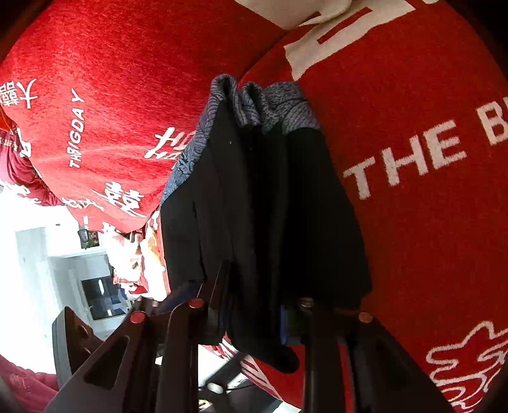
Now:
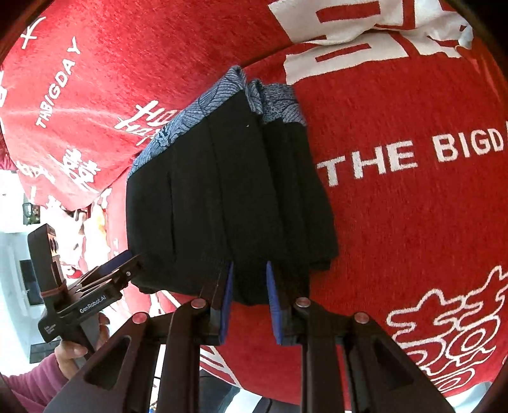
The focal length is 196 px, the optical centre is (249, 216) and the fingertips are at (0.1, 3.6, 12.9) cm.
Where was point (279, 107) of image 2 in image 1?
[280, 113]
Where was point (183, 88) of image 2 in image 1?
[193, 110]
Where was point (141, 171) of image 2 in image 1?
[170, 200]
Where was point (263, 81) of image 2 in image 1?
[262, 84]
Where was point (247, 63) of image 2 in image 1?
[247, 66]
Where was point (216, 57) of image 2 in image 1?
[211, 70]
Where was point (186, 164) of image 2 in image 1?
[202, 192]
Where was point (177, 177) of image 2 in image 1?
[199, 206]
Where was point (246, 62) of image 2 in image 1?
[246, 65]
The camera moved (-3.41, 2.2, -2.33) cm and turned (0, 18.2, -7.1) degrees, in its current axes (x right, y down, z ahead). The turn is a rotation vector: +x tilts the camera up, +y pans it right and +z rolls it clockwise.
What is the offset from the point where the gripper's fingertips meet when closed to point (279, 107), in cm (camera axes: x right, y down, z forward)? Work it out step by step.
In image 1: (280, 113)
Lens distortion: noticeable, but triangulation still works here
Without the rotation = (280, 113) rotated by (0, -18.2, 7.1) degrees = (230, 115)
Parallax in x = 230 - 279 = -49 px
Pixels from centre = 230 - 249 = -19 px
Depth = (focal length · move right - pixels from centre · move ahead) / parallax = (196 · (-3.41) - (-19) · (-2.33)) / (-49) = (-668.36 - 44.27) / (-49) = -712.63 / (-49) = 14.5 cm
Right of the camera ≈ 2.5 cm
Down from the camera ≈ -9.2 cm
Offset = (right, down, depth) - fingertips = (2.5, -9.2, 14.5) - (0.1, 3.6, 12.9) = (2.4, -12.8, 1.6) cm
Between the fingers? no
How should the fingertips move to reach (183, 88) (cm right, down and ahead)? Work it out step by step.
In image 1: (193, 110)
Lens distortion: too large to triangulate
Depth ≈ 22.8 cm
Right of the camera ≈ -9.6 cm
Down from the camera ≈ -18.5 cm
Offset = (right, down, depth) - fingertips = (-9.6, -18.5, 22.8) - (0.1, 3.6, 12.9) = (-9.7, -22.1, 9.9) cm
Between the fingers? no
